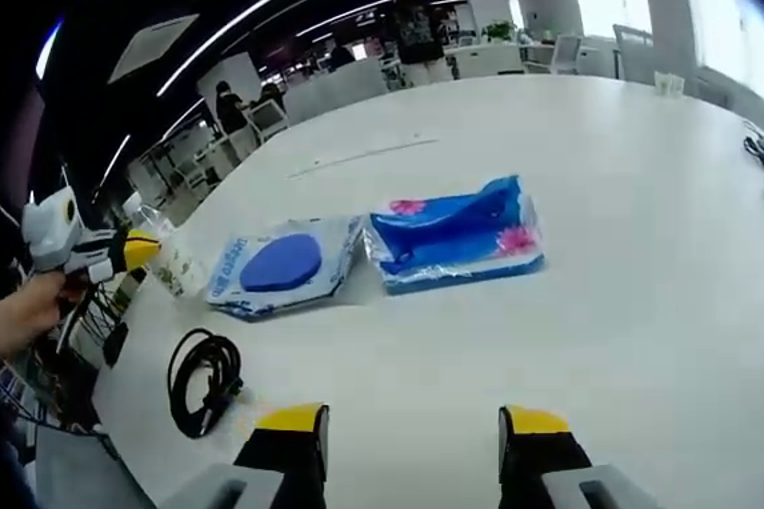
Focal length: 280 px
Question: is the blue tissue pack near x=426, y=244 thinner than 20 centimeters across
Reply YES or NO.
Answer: YES

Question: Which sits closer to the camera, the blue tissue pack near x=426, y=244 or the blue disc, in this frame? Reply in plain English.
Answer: From the camera's viewpoint, the closer of the blue tissue pack near x=426, y=244 and the blue disc is the blue tissue pack.

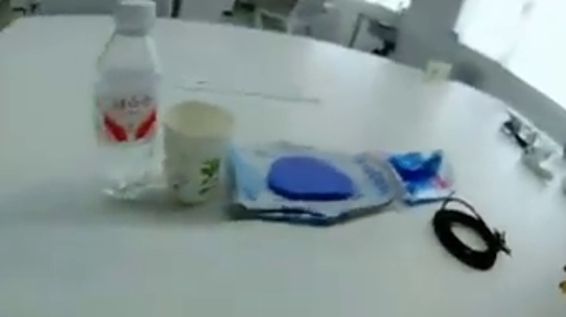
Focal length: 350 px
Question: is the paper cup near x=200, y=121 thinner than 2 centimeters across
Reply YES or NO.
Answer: NO

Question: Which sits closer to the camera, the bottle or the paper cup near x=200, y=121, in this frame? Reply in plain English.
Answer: From the camera's viewpoint, the closer of the bottle and the paper cup near x=200, y=121 is the bottle.

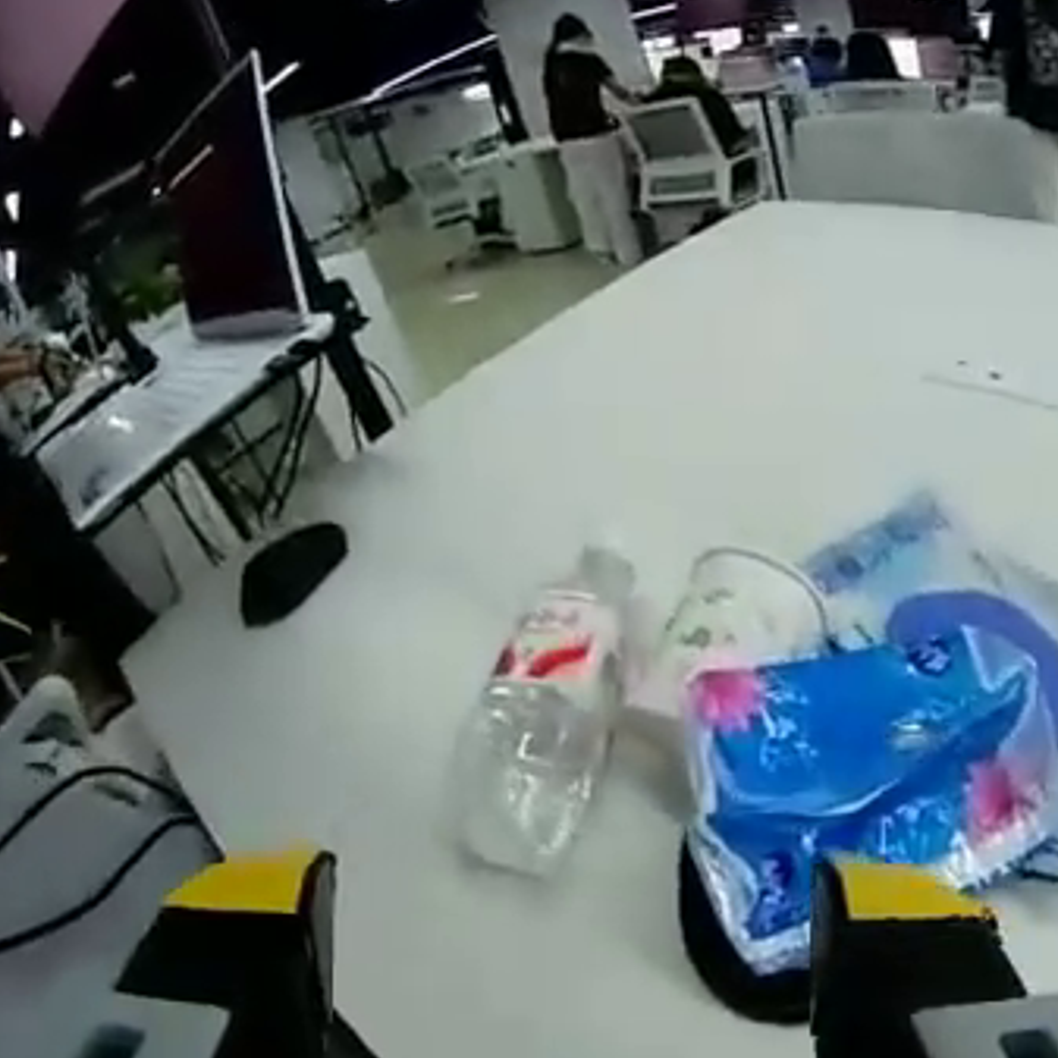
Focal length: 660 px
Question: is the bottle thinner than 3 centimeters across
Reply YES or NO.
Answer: NO

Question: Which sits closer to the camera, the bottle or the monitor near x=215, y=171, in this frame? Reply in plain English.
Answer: From the camera's viewpoint, the closer of the bottle and the monitor near x=215, y=171 is the bottle.

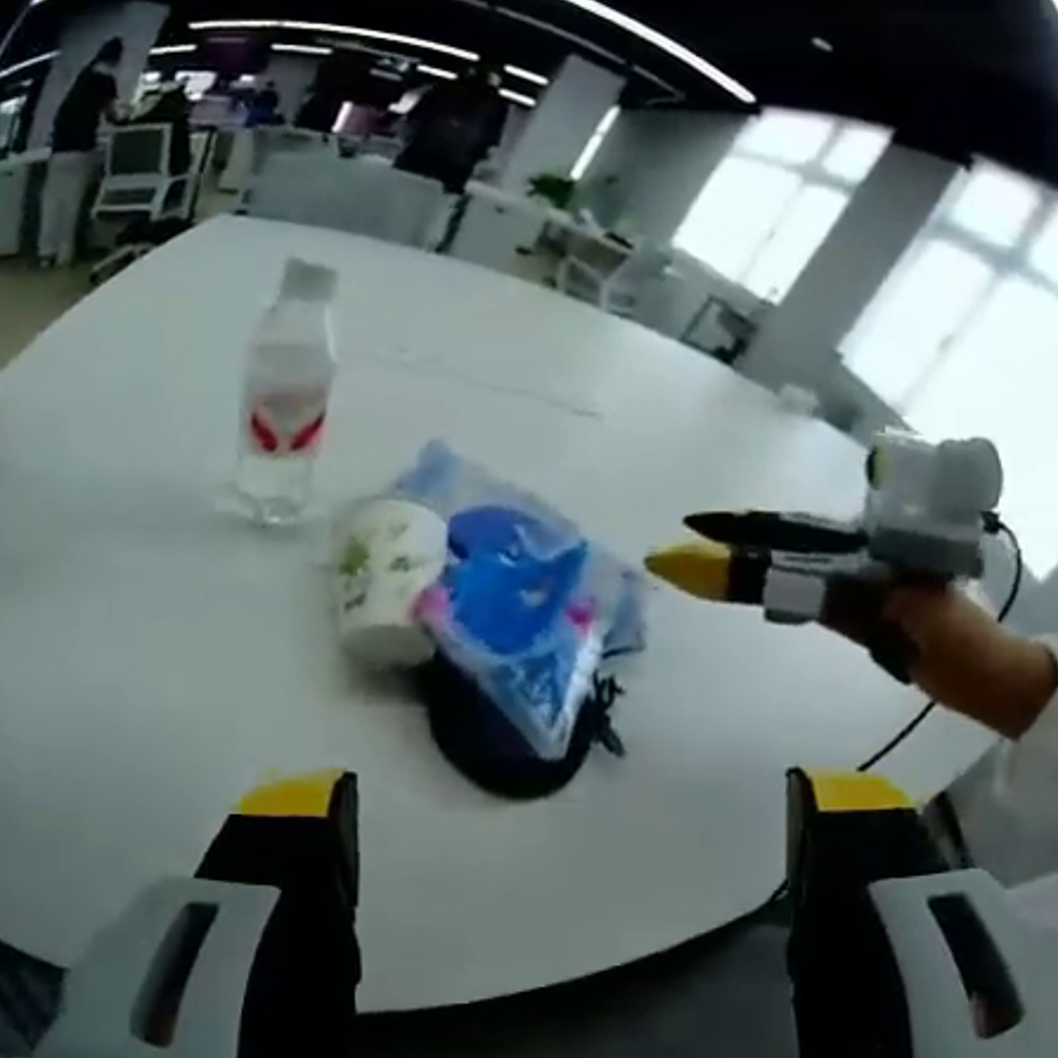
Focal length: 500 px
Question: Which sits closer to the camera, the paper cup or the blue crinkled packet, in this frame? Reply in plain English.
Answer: From the camera's viewpoint, the closer of the paper cup and the blue crinkled packet is the paper cup.

